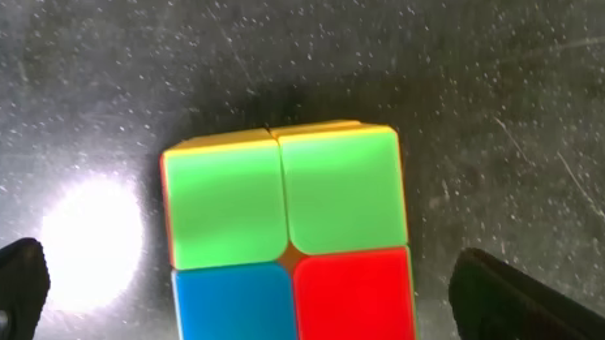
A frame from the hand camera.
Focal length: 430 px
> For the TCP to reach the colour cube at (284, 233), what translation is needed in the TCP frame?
right by 0.7 cm, then up by 1.1 cm, then back by 0.5 cm
